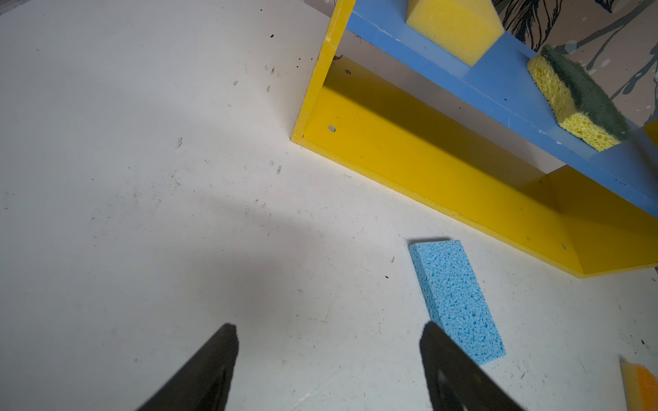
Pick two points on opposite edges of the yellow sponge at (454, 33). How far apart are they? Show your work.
Real size ≈ 6.3 cm
Edges: (420, 33), (503, 33)
Apparent size = 503 - 420 = 83 px
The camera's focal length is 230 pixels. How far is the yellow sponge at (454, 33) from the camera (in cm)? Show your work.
Depth = focal length × real size / apparent size = 230 × 6.3 / 83 = 17.5 cm
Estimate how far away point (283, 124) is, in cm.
28.7
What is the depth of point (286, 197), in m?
0.245
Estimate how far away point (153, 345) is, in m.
0.158
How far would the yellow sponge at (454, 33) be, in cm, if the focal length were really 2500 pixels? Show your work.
Depth = focal length × real size / apparent size = 2500 × 6.3 / 83 = 189.8 cm
